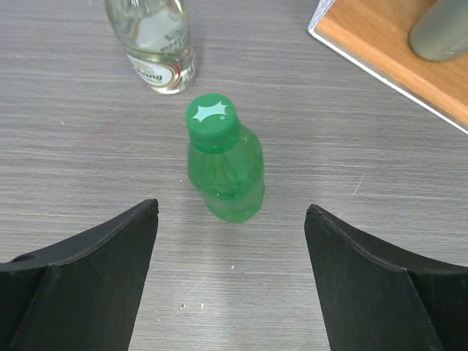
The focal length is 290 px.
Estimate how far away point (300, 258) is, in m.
0.304
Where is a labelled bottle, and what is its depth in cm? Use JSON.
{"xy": [439, 34], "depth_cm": 30.0}
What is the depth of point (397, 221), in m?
0.314
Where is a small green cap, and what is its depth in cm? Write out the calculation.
Location: (213, 124)
Edge pixels: (207, 94), (219, 152)
Size in pixels = sqrt((219 - 207)^2 + (152 - 94)^2) = 59 px
True size ≈ 3.4 cm
Distance from the camera = focal length * true size / size in pixels = 290 * 3.4 / 59 = 16.7 cm
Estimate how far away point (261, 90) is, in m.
0.337
